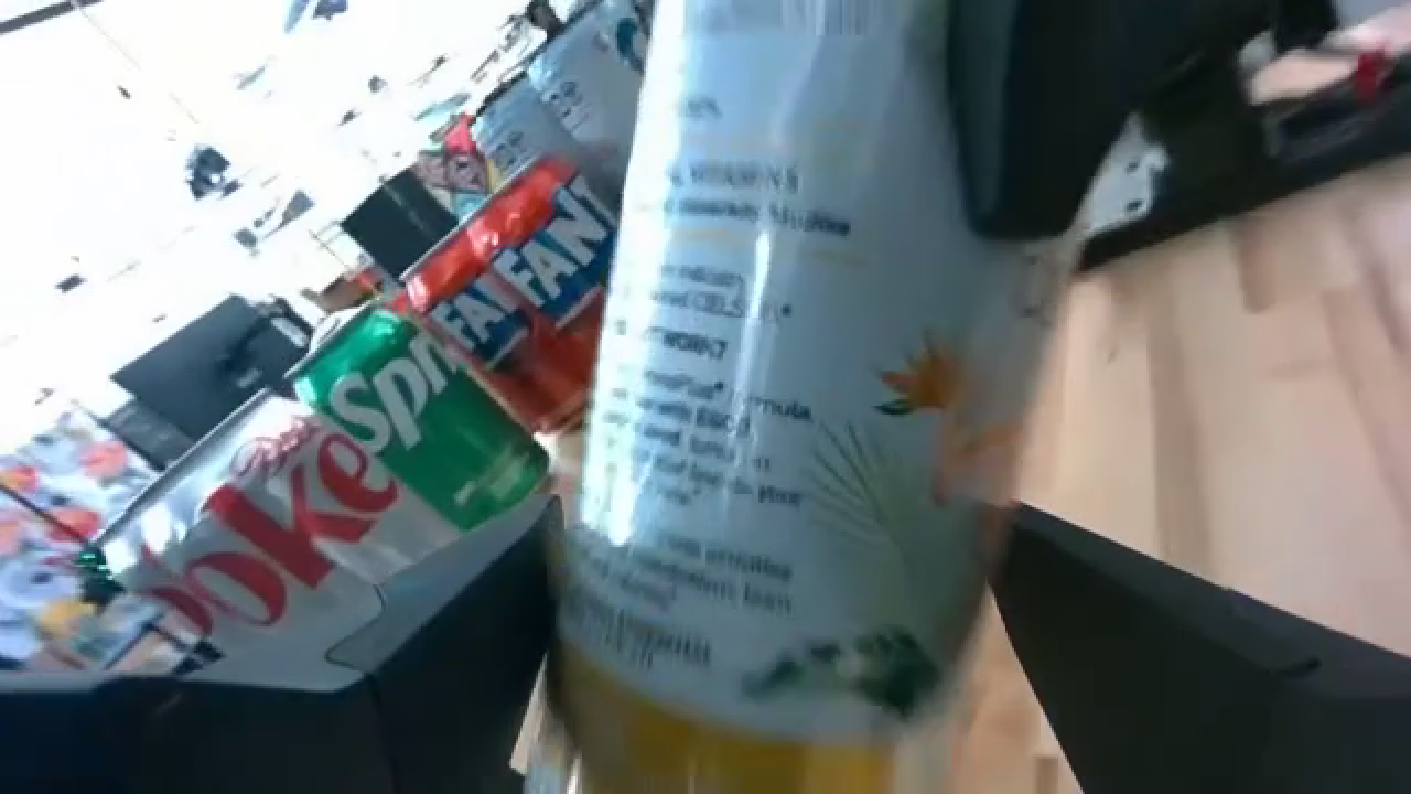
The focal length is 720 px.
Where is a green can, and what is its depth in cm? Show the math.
Position in the image: (380, 378)
Edges: (387, 464), (462, 371)
Size in the image = √((462 - 387)² + (464 - 371)²) = 119 px
Actual size ≈ 5.4 cm
Depth = focal length × actual size / size in the image = 720 × 5.4 / 119 = 32.7 cm
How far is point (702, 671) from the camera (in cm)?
7.2
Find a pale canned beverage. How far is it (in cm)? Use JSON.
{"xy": [585, 69], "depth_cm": 31.6}
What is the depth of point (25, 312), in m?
3.84
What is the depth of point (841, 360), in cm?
6.7
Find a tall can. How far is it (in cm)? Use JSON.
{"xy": [825, 327], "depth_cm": 6.7}
